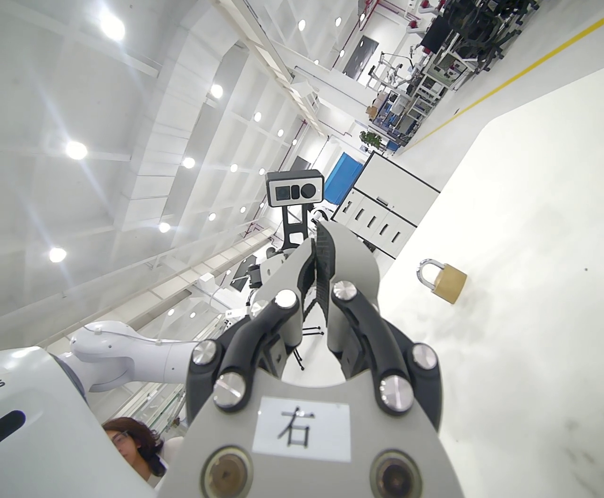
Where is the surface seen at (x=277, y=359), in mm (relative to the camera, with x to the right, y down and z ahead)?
(-10, 45, 83)

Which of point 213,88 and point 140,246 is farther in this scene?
point 140,246

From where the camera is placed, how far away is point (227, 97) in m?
3.848

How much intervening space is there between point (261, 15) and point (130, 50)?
1981 mm

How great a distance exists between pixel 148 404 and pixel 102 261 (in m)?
2.569

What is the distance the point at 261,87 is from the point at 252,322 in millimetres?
5296

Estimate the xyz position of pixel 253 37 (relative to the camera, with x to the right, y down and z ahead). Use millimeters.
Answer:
(-736, -2924, 3145)

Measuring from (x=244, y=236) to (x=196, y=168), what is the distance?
2.752m

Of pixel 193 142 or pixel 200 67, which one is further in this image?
pixel 193 142

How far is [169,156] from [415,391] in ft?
13.778

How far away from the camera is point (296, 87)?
458.5 cm

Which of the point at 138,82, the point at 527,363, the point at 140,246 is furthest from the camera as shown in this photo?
the point at 140,246

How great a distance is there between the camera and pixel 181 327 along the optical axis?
4.940m

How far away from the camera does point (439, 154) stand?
3.069 metres

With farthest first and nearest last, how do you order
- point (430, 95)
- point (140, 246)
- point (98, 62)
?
point (430, 95) → point (140, 246) → point (98, 62)

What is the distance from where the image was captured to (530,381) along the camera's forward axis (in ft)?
0.506

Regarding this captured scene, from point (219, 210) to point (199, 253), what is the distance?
1.153m

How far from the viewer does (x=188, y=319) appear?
16.635 ft

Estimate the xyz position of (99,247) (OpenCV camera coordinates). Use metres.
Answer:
(-3.097, 0.146, 3.259)

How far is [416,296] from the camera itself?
1.269ft

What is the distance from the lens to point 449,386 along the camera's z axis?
22.4 centimetres

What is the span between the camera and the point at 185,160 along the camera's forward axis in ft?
12.494
